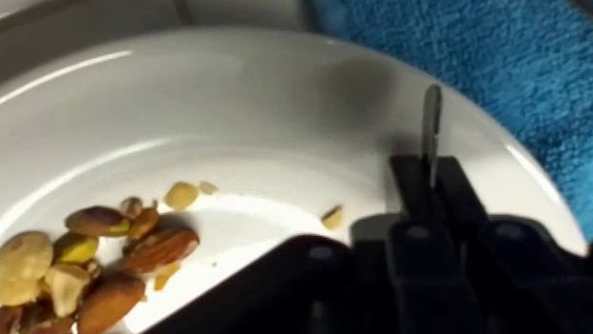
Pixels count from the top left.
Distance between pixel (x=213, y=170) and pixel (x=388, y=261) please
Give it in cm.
Roughly 7.3 cm.
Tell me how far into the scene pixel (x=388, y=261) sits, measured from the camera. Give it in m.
Roughly 0.119 m.
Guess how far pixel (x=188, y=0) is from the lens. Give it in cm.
Roughly 17.9 cm.
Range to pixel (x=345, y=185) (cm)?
Roughly 18.4 cm.
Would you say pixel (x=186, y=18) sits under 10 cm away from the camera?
Nope.
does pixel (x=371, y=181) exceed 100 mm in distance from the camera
Yep.
